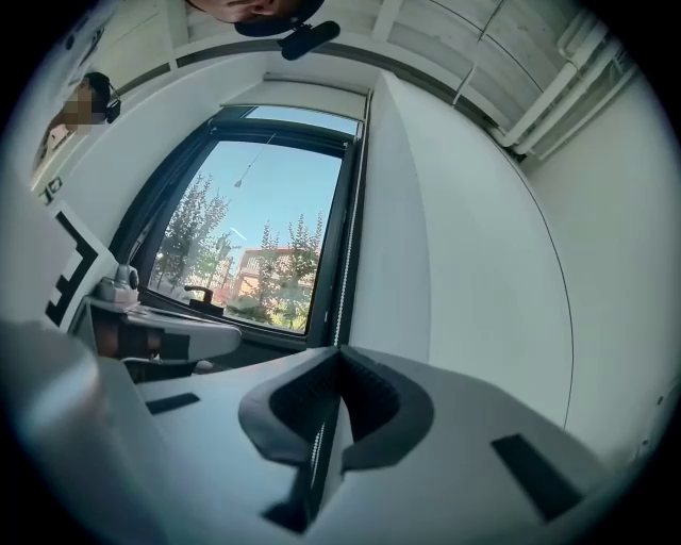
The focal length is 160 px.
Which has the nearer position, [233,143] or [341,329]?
[341,329]

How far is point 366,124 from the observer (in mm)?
564

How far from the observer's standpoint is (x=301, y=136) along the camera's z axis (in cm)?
52.9

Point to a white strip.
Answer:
(303, 99)

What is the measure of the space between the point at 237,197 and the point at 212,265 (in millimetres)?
258

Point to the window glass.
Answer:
(255, 223)

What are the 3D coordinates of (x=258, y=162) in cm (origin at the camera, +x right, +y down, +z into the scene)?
(-33.9, -44.1, 54.1)

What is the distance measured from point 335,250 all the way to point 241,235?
32.0 centimetres

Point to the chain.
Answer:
(348, 256)

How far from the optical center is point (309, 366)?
0.075 metres

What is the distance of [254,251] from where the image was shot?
1.515ft

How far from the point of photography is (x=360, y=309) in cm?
29.2

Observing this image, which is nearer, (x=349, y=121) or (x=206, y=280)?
(x=206, y=280)

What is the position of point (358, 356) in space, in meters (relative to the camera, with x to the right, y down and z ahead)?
(0.010, 0.051, 0.089)

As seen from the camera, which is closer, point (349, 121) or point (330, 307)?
point (330, 307)

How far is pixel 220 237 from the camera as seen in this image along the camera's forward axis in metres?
0.448

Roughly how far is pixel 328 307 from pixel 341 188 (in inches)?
14.06

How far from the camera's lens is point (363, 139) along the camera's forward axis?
0.528 metres

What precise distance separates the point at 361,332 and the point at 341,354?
0.179m

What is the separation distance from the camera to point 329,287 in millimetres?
370
